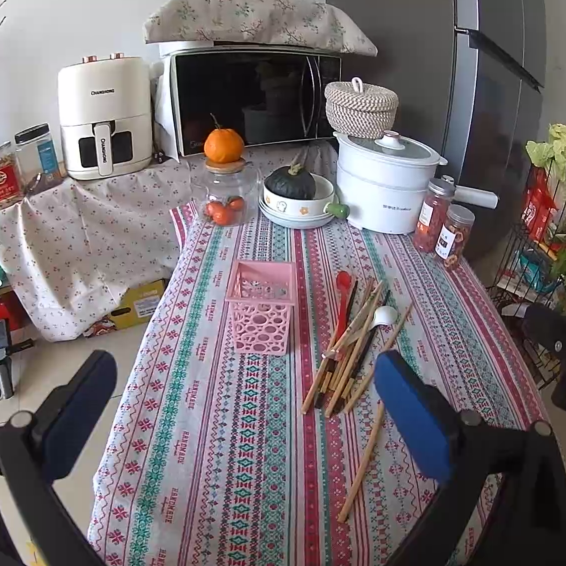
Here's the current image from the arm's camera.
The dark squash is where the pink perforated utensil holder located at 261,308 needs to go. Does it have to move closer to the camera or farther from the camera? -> Farther.
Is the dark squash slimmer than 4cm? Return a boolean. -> False
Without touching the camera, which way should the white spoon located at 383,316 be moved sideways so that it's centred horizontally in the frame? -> Left.
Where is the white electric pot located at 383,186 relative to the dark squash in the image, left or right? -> Right.
